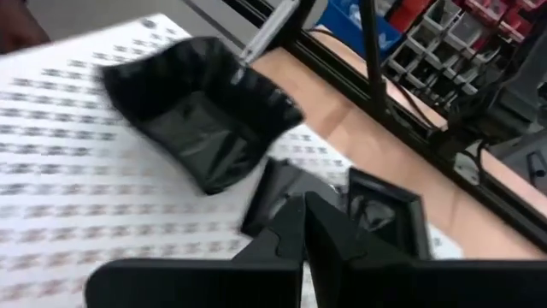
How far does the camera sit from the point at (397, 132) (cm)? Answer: 50.9 cm
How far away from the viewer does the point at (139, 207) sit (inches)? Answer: 5.7 in
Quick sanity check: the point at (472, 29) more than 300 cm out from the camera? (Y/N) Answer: N
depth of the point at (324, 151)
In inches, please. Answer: 8.6 in
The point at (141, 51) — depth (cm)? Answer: 20.2 cm
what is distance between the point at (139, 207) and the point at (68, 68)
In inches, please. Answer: 4.2 in
